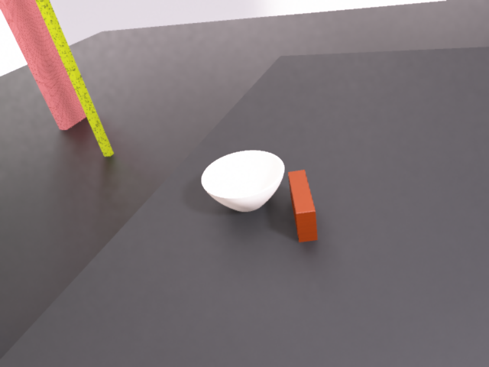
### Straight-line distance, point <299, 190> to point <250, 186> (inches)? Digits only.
4.6

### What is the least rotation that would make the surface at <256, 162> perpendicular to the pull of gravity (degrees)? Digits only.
62

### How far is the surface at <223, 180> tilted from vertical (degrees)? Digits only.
35

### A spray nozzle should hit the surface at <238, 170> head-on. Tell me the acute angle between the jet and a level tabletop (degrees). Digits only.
33

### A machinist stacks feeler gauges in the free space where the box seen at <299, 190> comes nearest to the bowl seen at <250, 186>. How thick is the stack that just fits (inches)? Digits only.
0.2

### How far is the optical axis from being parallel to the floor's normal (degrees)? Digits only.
56

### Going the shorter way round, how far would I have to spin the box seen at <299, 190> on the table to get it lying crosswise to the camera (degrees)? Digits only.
89

